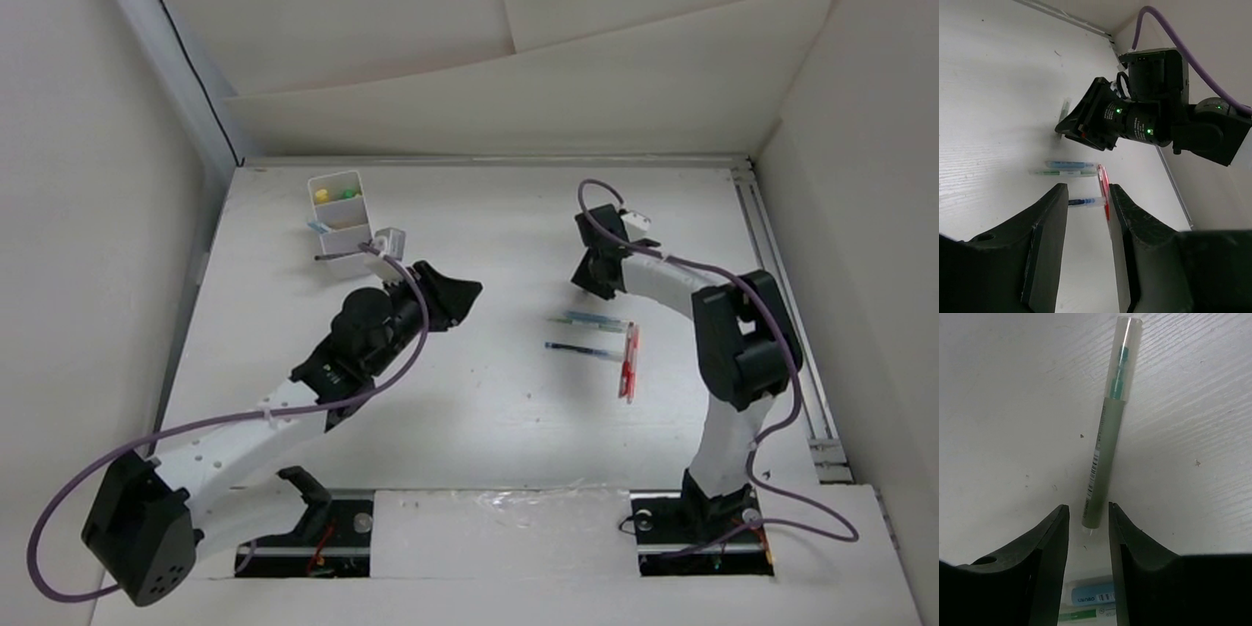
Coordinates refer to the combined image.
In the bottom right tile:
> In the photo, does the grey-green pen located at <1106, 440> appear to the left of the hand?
no
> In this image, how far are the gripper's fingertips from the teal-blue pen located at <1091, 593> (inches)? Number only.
2.5
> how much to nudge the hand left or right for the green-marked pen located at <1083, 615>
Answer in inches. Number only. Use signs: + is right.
-0.2
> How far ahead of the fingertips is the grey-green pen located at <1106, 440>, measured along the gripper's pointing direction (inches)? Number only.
1.0
